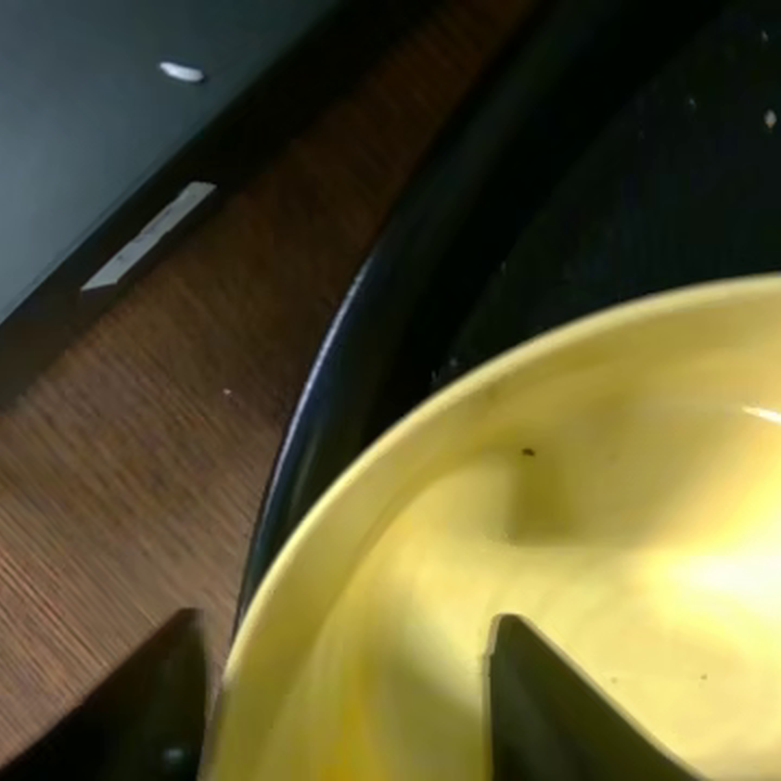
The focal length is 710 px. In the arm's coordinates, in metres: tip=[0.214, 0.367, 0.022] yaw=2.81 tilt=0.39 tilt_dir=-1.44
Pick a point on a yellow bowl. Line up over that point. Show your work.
Yellow bowl: pixel (721, 484)
Spot straight below the gripper: (345, 623)
Offset right in the image: about 0.054 m
Offset up in the image: about 0.020 m
Image right, in the arm's axes = (cos(yaw), sin(yaw)) = (cos(2.81), sin(2.81)) = (-0.946, 0.326)
Image up, in the arm's axes = (-sin(yaw), cos(yaw)) = (-0.326, -0.946)
Move = offset right * image right + offset up * image up = 0.054 * (-0.946, 0.326) + 0.020 * (-0.326, -0.946) = (-0.058, -0.001) m
New position = tip + move = (0.214, 0.367) + (-0.058, -0.001) = (0.156, 0.366) m
Distance to move = sqrt((-0.058)^2 + (-0.001)^2) = 0.058 m
Lined up to begin with (within 0.02 m)? 0.058 >= 0.02, so no
